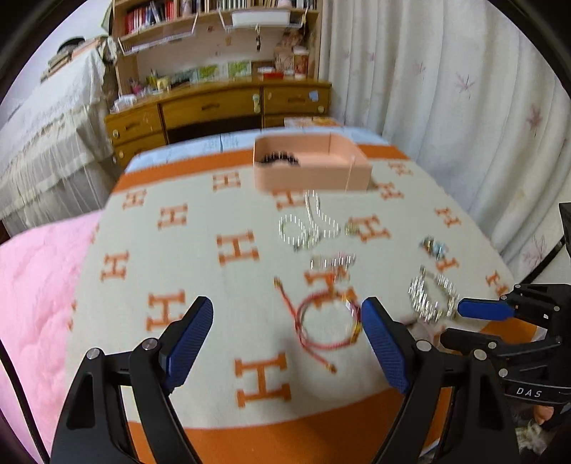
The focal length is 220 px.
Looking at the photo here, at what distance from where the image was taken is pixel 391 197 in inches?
12.87

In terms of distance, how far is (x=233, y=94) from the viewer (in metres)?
0.834

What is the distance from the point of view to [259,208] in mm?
300

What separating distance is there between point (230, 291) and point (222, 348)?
0.060 metres

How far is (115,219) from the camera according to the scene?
28.5 cm

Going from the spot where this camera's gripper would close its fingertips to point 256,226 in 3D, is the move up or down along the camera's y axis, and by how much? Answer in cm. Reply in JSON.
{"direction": "up", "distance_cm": 5.4}

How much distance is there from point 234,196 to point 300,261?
15.0 centimetres

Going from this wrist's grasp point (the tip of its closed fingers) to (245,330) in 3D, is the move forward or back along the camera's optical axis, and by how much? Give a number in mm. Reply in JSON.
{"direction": "forward", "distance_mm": 58}

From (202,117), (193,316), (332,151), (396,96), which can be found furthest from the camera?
(202,117)

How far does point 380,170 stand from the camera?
38.7 cm

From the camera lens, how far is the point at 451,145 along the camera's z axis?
38.1cm

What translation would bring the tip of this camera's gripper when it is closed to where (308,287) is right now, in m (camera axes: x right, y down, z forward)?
(0.025, 0.012, 0.089)

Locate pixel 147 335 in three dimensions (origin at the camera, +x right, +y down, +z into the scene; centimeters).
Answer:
(-13.8, 9.4, 17.5)

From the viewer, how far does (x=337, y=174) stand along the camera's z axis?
305 mm

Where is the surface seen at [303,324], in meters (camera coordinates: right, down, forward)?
(0.017, 0.076, 0.194)

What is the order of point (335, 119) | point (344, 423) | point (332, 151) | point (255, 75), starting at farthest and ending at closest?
point (255, 75) > point (335, 119) > point (332, 151) > point (344, 423)

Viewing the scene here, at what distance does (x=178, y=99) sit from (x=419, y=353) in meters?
1.150

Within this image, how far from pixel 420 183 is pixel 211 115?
3.100 ft

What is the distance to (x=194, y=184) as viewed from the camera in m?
0.342

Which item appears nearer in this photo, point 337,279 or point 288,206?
point 337,279

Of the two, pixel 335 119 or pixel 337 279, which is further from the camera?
pixel 335 119

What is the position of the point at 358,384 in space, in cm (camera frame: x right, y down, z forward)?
(6.4, 12.3, 15.3)

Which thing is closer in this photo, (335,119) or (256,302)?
(256,302)

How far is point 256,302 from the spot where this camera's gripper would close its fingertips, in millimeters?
86

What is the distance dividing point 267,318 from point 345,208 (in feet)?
0.630

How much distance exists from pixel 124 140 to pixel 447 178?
1370 millimetres

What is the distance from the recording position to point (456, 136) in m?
0.357
